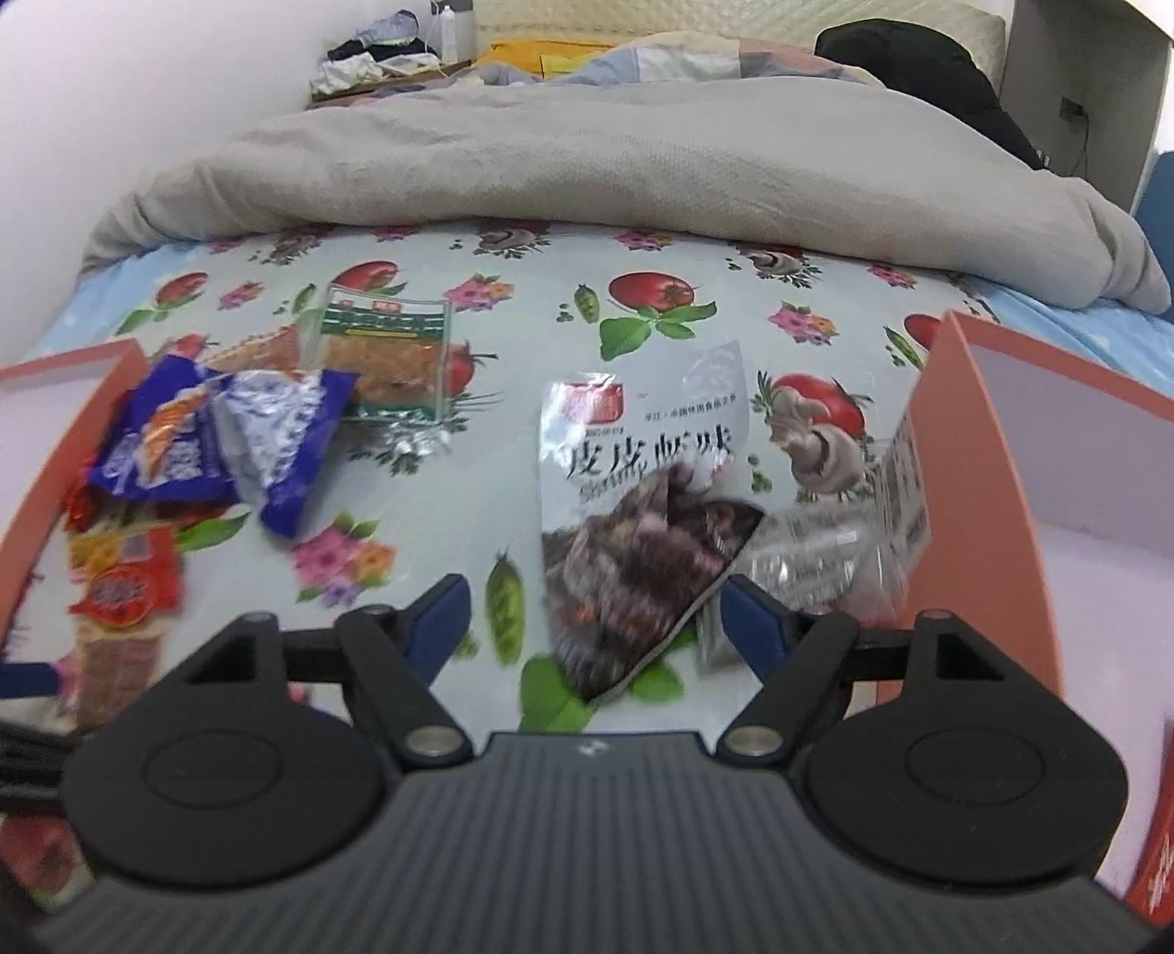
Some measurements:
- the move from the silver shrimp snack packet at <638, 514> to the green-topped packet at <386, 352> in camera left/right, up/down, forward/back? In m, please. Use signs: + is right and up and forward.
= (-0.162, +0.094, +0.113)
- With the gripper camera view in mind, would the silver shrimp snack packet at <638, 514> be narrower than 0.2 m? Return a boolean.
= true
